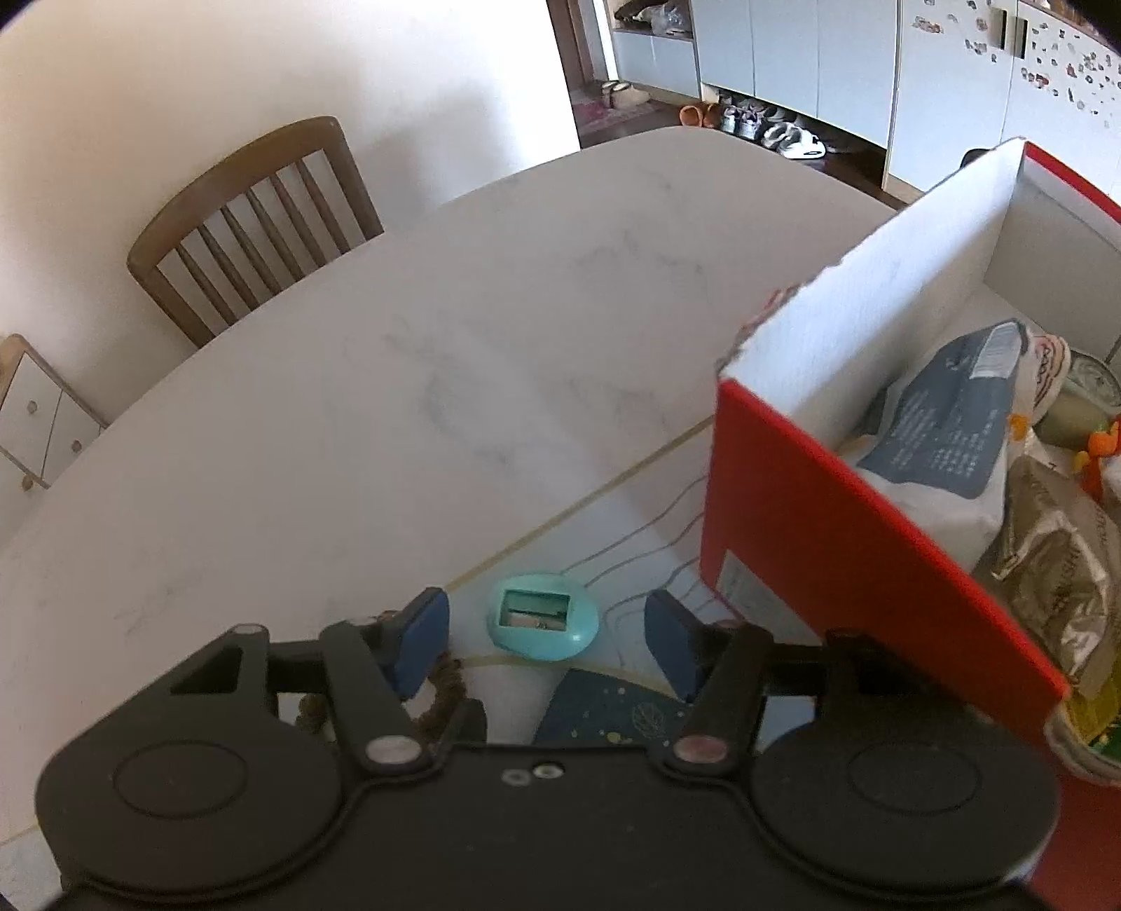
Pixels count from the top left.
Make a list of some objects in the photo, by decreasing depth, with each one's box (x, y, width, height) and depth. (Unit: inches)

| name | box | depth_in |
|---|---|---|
| white cabinet | [613, 30, 86, 68] | 73.5 |
| white shoe | [735, 111, 32, 31] | 67.4 |
| white shoe | [760, 123, 36, 27] | 64.6 |
| white shoe | [776, 127, 50, 33] | 61.6 |
| wooden chair | [127, 116, 256, 231] | 26.4 |
| turquoise pencil sharpener | [487, 573, 112, 89] | 6.6 |
| blue and white packet | [846, 320, 189, 251] | 5.2 |

